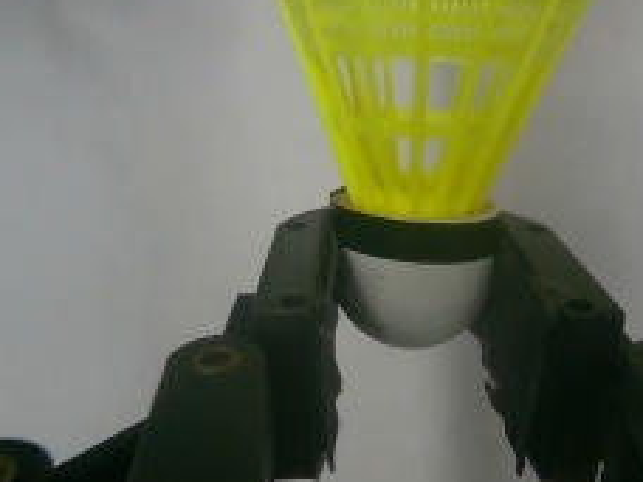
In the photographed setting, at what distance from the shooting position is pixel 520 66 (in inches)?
2.54

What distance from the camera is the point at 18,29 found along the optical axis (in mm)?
246

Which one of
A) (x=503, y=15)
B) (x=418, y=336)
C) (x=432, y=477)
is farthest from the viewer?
(x=432, y=477)

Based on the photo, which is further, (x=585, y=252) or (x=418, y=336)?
(x=585, y=252)

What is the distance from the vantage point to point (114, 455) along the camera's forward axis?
0.210 feet

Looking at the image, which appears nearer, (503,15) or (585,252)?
(503,15)

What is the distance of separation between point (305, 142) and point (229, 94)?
0.04 m

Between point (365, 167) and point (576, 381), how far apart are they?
0.04 metres

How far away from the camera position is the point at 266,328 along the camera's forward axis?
66mm

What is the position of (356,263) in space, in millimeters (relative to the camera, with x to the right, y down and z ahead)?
(5, 3, 81)

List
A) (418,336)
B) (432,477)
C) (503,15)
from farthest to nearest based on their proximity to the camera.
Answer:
1. (432,477)
2. (418,336)
3. (503,15)

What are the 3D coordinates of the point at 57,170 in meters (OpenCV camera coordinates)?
(-0.102, -0.028, 0.242)

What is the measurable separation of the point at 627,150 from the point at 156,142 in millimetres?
186

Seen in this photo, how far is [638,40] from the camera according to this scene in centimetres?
24.0

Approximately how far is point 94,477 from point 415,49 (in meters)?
0.05

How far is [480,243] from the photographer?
0.260 ft

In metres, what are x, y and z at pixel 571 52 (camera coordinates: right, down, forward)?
(0.101, -0.076, 0.241)

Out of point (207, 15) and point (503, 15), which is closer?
point (503, 15)

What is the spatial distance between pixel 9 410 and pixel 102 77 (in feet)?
0.43

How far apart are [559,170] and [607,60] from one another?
5.0 cm

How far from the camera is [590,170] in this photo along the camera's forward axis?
0.24m

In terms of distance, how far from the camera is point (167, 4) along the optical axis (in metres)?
0.25

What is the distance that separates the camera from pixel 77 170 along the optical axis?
9.51 inches
